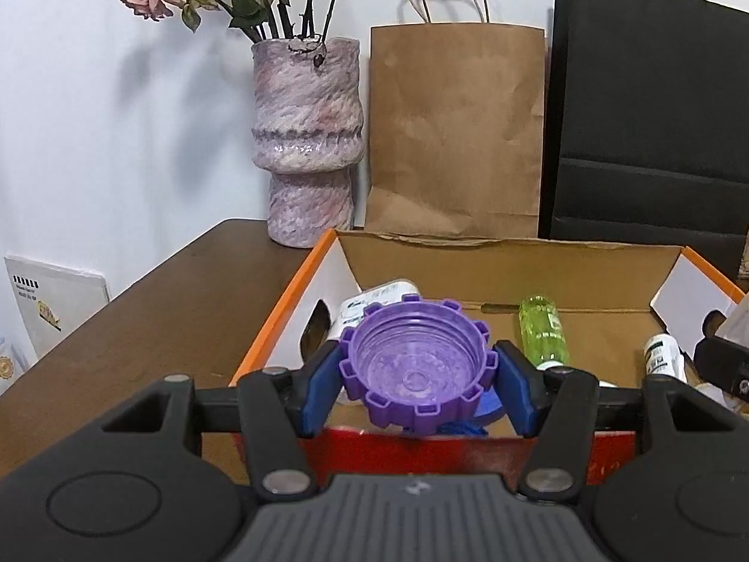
If the green bottle located at 539,329 were moved to the other side of the purple notched cap located at 416,362, which way would it travel in the picture, right or left? Answer: left
To lose sight of the green bottle located at 539,329 as quickly as possible by panning, which way should the camera go, left or right? Answer: left
Which statement about distance from the camera is false: the purple notched cap located at 416,362 is nearer or the green bottle located at 539,329 is nearer? Answer: the green bottle is nearer
